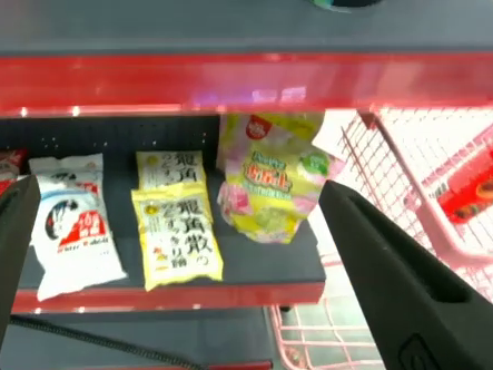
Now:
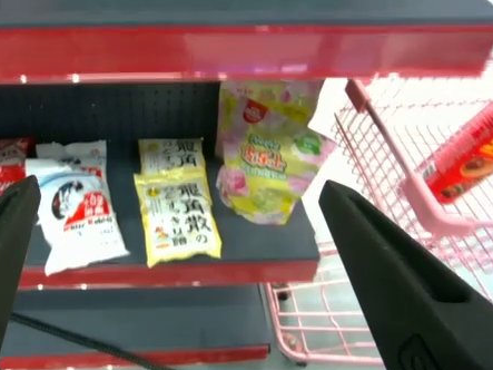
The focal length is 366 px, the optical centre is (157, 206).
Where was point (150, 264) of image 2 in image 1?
[148, 288]
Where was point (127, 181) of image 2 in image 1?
[124, 197]
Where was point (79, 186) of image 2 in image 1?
[74, 205]
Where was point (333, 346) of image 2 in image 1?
[337, 362]
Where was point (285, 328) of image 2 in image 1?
[288, 342]
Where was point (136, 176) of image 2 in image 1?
[133, 192]
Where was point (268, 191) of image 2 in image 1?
[272, 210]
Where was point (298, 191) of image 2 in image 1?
[304, 211]
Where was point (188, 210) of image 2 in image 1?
[188, 229]
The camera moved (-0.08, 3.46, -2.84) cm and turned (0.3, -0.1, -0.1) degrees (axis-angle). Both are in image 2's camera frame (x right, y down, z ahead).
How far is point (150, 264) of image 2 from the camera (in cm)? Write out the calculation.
Match in image 1: (148, 288)
Lens distortion: small
Without the rotation = (148, 288) rotated by (-0.3, 0.1, 0.1) degrees = (148, 290)
Parallax in y = 290 − 264 = 26 px
Pixels from centre = 290 − 206 = 84 px
Depth = (focal length × move down − pixels from centre × move ahead) ÷ parallax = (366 × 3.46 − 84 × (-2.84)) ÷ 26 = (1266.36 − (-238.56)) ÷ 26 = 1504.92 ÷ 26 = 57.9 cm
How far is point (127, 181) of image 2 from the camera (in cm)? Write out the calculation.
Match in image 1: (124, 197)
Lens distortion: small
Without the rotation = (124, 197) rotated by (-0.3, 0.1, 0.1) degrees = (125, 199)
Parallax in y = 199 − 181 = 18 px
Pixels from centre = 199 − 206 = -7 px
Depth = (focal length × move down − pixels from centre × move ahead) ÷ parallax = (366 × 3.46 − (-7) × (-2.84)) ÷ 18 = (1266.36 − 19.88) ÷ 18 = 1246.48 ÷ 18 = 69.2 cm
